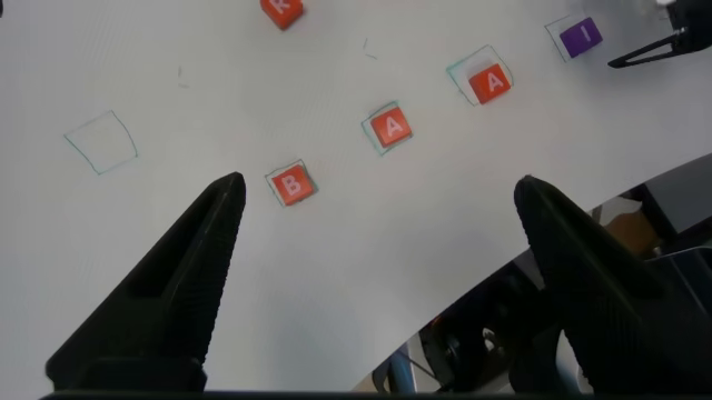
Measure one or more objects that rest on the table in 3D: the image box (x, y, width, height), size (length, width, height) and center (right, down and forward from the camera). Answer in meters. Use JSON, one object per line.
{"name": "red letter block", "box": [469, 64, 42, 40], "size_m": [0.032, 0.031, 0.015], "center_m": [0.137, -0.119, 0.374]}
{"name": "purple letter block", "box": [561, 18, 41, 40], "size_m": [0.033, 0.030, 0.016], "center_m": [0.241, -0.173, 0.386]}

